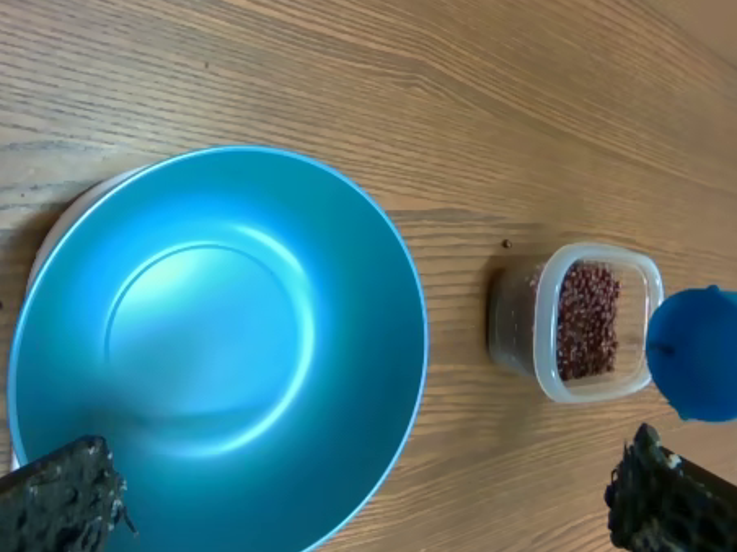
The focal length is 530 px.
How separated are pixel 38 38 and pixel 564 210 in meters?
0.415

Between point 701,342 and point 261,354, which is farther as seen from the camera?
point 701,342

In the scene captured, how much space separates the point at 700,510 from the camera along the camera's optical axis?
0.074 meters

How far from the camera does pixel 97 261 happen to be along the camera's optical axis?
0.213 meters

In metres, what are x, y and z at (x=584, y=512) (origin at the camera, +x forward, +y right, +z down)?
(0.522, 0.216, 0.237)

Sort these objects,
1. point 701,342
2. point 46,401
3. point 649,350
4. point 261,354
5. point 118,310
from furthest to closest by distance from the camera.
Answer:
point 649,350 > point 701,342 > point 261,354 > point 118,310 > point 46,401

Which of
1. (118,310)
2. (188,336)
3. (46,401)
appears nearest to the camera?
(46,401)

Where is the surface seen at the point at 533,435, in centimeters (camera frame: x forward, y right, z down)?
(47.0, 14.8, 14.3)

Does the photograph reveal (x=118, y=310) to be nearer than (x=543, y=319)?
Yes

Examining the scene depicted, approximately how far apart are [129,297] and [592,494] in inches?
19.41

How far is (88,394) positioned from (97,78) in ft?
0.503

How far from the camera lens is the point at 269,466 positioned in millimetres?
262

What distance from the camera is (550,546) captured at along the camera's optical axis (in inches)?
19.31

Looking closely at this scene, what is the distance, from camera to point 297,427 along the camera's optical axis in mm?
276

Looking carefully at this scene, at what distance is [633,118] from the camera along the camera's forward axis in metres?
0.553

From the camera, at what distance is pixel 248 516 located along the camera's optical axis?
0.235 meters

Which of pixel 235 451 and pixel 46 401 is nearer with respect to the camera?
pixel 46 401

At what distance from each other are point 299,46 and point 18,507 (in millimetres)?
306

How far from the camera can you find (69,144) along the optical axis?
0.256m

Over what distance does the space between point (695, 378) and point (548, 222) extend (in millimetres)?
185

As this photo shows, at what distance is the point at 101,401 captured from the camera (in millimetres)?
228

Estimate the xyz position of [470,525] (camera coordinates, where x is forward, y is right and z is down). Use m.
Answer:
(0.425, 0.083, 0.202)

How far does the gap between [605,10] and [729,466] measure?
2.092 ft
